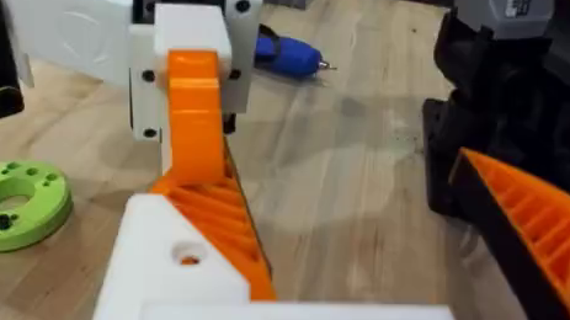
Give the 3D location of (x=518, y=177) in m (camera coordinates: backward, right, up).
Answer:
(-0.149, 0.074, -0.006)

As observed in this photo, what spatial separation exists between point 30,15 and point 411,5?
2.513ft

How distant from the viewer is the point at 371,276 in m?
0.359

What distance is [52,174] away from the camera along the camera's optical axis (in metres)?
0.364

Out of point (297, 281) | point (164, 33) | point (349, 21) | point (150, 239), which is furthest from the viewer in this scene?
point (349, 21)

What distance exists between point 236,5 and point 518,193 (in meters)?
0.150

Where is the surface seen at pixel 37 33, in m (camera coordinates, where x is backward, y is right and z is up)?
(-0.261, -0.151, 0.077)

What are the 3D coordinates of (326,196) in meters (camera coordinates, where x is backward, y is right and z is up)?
(-0.423, 0.038, -0.034)

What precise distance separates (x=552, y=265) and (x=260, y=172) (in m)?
0.327

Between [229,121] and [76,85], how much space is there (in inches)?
12.62

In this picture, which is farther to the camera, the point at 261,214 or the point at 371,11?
the point at 371,11

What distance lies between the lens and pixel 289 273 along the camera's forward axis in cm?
34.9

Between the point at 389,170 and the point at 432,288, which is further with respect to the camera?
the point at 389,170

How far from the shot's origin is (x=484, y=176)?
0.157 m

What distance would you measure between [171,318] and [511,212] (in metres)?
0.105

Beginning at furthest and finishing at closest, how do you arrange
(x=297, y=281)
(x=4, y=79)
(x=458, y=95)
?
(x=458, y=95), (x=297, y=281), (x=4, y=79)

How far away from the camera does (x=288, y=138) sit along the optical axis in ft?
1.595

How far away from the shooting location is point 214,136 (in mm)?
138

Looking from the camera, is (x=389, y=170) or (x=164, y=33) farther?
(x=389, y=170)

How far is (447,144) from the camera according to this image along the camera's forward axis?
18.02 inches

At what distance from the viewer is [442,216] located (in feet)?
1.390

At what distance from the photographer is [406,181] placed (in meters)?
0.458

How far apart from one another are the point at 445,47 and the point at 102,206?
0.338 meters
